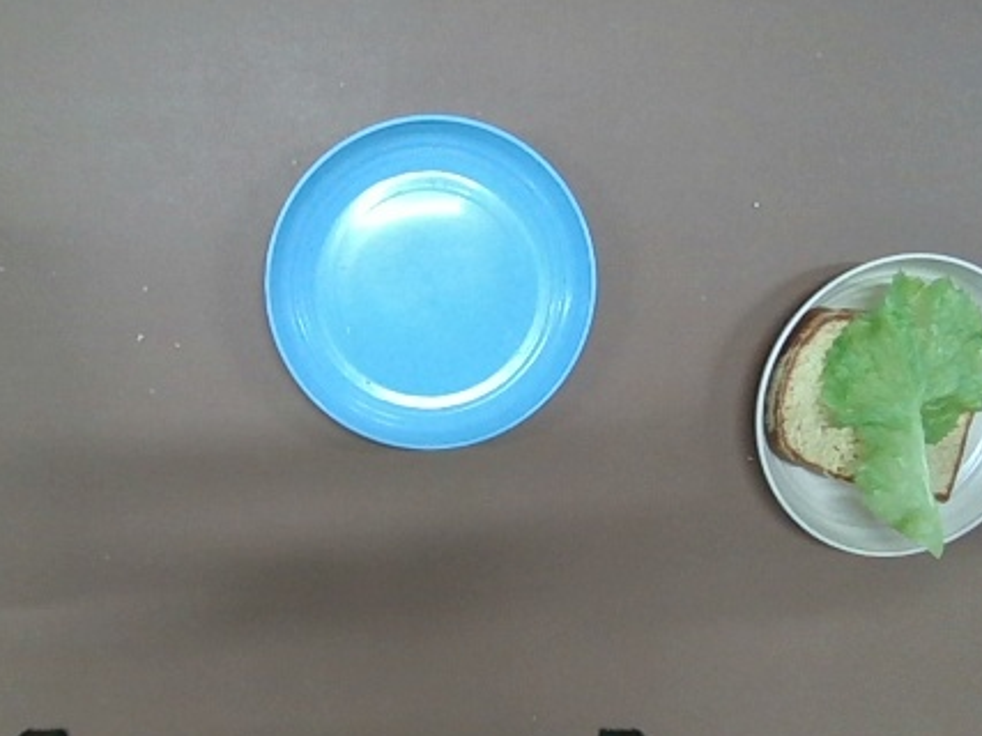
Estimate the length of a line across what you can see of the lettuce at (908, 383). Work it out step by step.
True size ~ 14.9 cm
Endpoints: (867, 503), (945, 279)
Apparent size = sqrt((945 - 867)**2 + (503 - 279)**2) = 237 px
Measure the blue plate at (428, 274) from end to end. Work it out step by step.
True size ~ 19.9 cm
Endpoints: (430, 116), (430, 447)
Apparent size = 447 - 116 = 331 px
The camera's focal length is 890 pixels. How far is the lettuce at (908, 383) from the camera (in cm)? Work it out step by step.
Depth = focal length * true size / apparent size = 890 * 14.9 / 237 = 56.0 cm
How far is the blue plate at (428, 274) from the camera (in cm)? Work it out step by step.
Depth = focal length * true size / apparent size = 890 * 19.9 / 331 = 53.5 cm
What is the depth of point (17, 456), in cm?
55.6
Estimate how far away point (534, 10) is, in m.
0.54
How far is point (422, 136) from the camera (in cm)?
52.8
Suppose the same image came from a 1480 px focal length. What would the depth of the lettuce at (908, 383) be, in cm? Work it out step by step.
Depth = focal length * true size / apparent size = 1480 * 14.9 / 237 = 93.0 cm
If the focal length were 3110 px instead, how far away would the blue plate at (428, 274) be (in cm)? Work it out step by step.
Depth = focal length * true size / apparent size = 3110 * 19.9 / 331 = 187.0 cm
